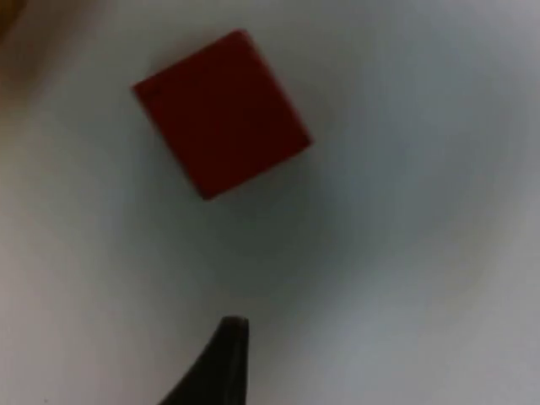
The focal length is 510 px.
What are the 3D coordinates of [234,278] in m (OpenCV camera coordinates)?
(-0.016, 0.028, 0.240)

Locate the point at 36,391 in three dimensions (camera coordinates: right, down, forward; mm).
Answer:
(-110, 83, 247)

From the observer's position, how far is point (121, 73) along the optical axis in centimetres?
23.7

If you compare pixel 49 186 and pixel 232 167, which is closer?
pixel 232 167

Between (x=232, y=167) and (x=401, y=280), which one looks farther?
(x=401, y=280)

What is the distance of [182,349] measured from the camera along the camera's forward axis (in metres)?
0.243

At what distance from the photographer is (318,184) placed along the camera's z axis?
0.773 ft

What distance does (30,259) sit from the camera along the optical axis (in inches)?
9.57

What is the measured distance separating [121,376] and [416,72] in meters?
0.195

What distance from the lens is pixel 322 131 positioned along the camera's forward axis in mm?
234

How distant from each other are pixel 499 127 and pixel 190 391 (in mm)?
199

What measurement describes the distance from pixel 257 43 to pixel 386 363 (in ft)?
0.517

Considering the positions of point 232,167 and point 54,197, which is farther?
point 54,197

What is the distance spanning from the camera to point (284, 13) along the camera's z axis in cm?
23.2

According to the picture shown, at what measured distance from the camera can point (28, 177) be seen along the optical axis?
9.49 inches

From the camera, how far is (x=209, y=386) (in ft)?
0.284

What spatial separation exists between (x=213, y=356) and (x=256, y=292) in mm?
144
